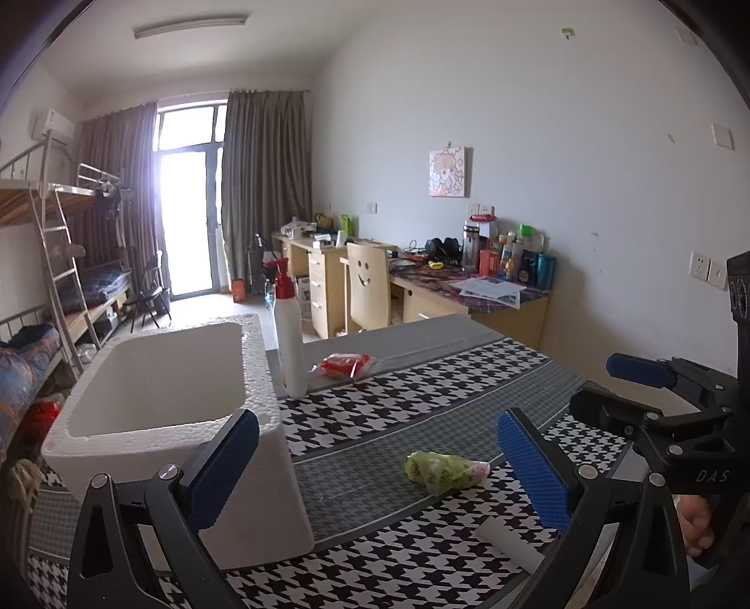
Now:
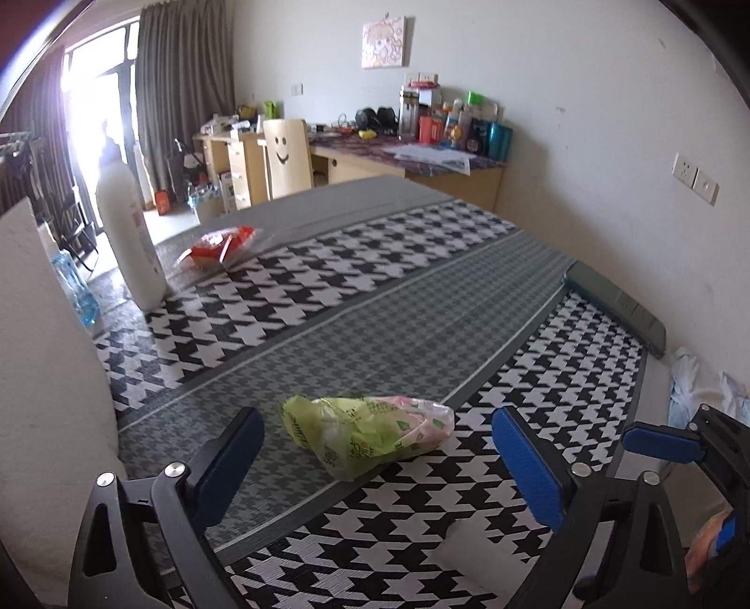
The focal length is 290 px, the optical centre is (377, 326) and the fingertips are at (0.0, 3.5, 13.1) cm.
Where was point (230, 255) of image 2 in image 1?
[357, 373]
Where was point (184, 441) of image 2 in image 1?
[338, 474]
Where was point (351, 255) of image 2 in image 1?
[434, 382]
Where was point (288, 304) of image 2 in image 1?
[398, 410]
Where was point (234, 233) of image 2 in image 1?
[358, 358]
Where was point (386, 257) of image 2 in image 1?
[456, 384]
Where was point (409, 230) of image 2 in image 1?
[471, 365]
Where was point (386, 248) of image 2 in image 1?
[456, 379]
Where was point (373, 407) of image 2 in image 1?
[453, 458]
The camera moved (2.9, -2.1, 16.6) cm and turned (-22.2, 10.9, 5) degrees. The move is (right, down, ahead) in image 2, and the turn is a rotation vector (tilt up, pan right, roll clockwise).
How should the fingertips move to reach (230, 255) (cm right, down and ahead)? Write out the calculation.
In image 1: (357, 373)
Lens distortion: too large to triangulate
Depth by eye ≈ 25.0 cm
Right of the camera ≈ -14.3 cm
Down from the camera ≈ -7.0 cm
From the fingertips = (right, down, depth) - fingertips = (-14.3, -7.0, 25.0) - (0.0, 3.5, 13.1) = (-14.3, -10.5, 11.9) cm
If I closed now, would that point be between the fingertips? no
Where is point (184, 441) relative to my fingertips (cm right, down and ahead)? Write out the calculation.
In image 1: (338, 474)
Lens distortion: too large to triangulate
Depth by eye ≈ 13.6 cm
Right of the camera ≈ -11.6 cm
Down from the camera ≈ 6.9 cm
From the fingertips = (right, down, depth) - fingertips = (-11.6, 6.9, 13.6) - (0.0, 3.5, 13.1) = (-11.6, 3.4, 0.5) cm
If I closed now, would that point be between the fingertips? no
